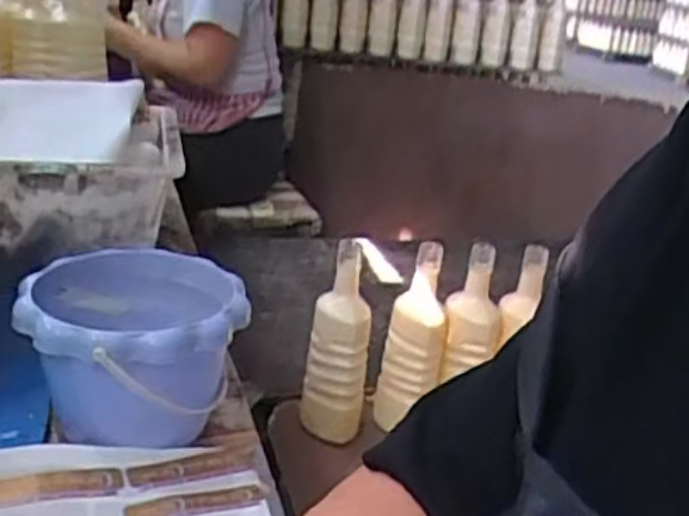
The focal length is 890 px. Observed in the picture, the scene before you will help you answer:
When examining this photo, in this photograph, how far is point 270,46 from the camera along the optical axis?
245.7cm

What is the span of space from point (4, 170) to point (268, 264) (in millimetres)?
1022

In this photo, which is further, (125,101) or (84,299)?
(125,101)

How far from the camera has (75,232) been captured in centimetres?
83.7

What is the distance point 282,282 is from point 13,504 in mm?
1235

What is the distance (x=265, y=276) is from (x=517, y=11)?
1.474 m

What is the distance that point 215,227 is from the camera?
208.0cm

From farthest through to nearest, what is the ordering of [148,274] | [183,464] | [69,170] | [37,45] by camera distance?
[37,45]
[69,170]
[148,274]
[183,464]

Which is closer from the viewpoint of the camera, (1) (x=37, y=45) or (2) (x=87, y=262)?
(2) (x=87, y=262)

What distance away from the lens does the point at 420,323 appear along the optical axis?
118.0cm

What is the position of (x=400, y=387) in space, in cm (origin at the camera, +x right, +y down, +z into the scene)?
(7.5, 17.3, 118.9)

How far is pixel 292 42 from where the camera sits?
9.121 ft

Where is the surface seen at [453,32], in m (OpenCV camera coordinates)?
(0.349, -0.718, 2.853)

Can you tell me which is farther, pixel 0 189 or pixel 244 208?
pixel 244 208

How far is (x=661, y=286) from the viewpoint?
26.1 centimetres

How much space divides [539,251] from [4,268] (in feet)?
2.211

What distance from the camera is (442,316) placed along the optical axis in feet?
3.915

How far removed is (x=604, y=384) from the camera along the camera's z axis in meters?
0.268

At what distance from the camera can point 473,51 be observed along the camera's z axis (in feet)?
9.328

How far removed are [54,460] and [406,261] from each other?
135.7cm

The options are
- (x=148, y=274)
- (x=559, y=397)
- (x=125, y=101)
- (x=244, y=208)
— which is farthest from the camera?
(x=244, y=208)

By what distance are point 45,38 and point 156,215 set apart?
0.990 meters

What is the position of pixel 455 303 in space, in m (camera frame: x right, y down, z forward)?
(0.146, 0.060, 1.178)
